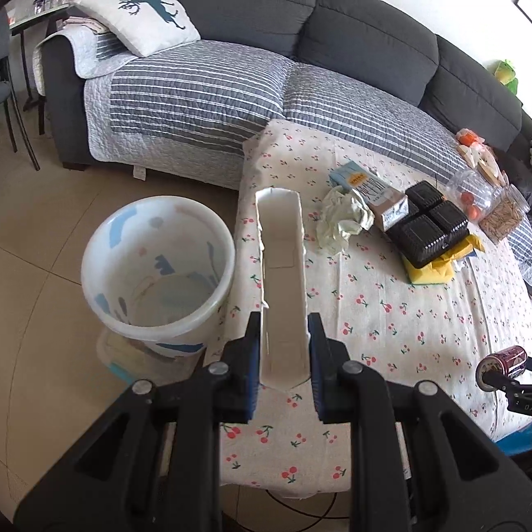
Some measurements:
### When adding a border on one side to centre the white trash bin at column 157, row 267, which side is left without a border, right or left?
right

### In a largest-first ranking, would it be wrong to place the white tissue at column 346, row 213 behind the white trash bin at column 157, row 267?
no

